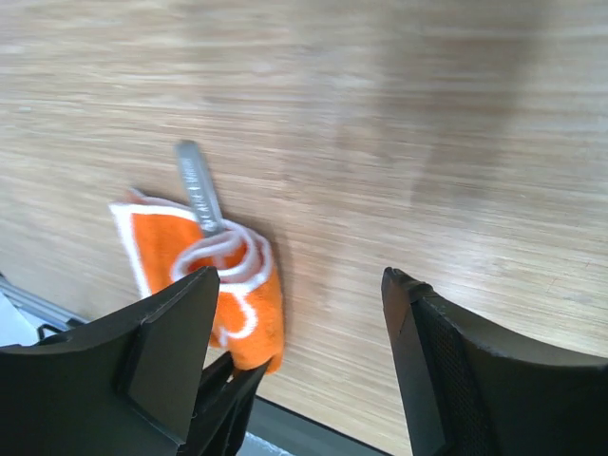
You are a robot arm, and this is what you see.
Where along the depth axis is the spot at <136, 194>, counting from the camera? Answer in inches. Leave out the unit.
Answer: 10.3
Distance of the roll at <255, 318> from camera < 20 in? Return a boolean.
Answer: true
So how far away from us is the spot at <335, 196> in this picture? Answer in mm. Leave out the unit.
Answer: 184
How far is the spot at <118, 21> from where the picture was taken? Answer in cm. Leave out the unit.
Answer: 17.8
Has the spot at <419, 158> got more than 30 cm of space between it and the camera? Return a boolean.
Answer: false
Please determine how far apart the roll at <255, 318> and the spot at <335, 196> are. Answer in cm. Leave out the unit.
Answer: 8.8
